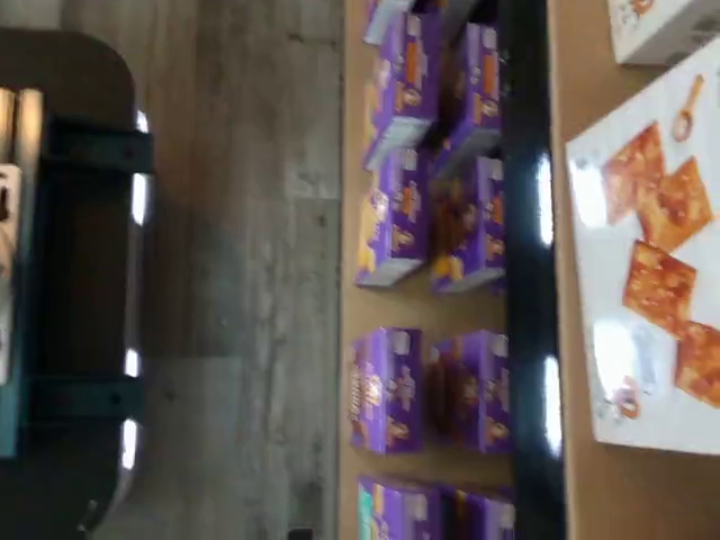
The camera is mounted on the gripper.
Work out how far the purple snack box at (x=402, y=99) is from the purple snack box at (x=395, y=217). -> 14.7 centimetres
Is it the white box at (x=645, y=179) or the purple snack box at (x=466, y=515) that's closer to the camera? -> The white box is nearer the lens.
